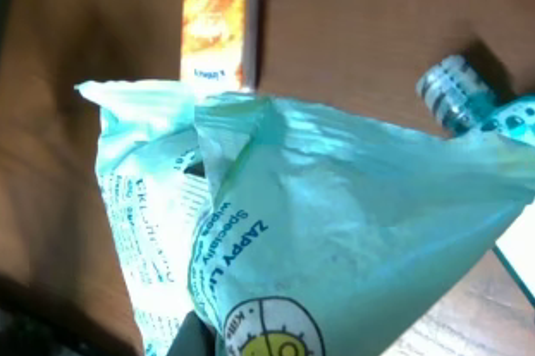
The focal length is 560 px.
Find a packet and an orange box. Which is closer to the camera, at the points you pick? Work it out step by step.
Packet: pixel (305, 217), depth ≈ 7.9 cm
Orange box: pixel (221, 4), depth ≈ 38.0 cm
Depths: 7.9 < 38.0
Closer: packet
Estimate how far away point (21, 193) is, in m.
0.52
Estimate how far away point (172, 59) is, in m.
0.43
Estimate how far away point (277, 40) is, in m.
0.39
